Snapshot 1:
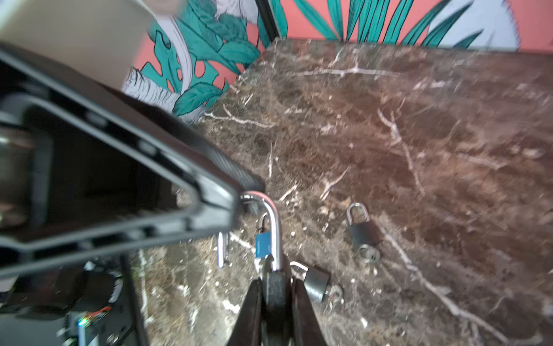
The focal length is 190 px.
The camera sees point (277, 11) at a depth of 626 mm.
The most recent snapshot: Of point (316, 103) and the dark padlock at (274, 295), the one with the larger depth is point (316, 103).
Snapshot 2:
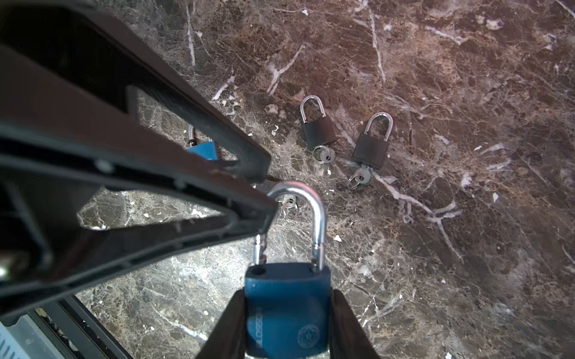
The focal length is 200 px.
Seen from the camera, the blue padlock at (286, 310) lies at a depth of 80 mm.
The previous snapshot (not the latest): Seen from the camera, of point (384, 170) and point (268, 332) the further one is point (384, 170).
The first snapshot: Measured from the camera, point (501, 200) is 226 mm away.
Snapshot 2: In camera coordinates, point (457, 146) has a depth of 215 mm.
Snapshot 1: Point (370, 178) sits 299 mm from the camera.
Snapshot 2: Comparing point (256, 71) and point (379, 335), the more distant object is point (256, 71).
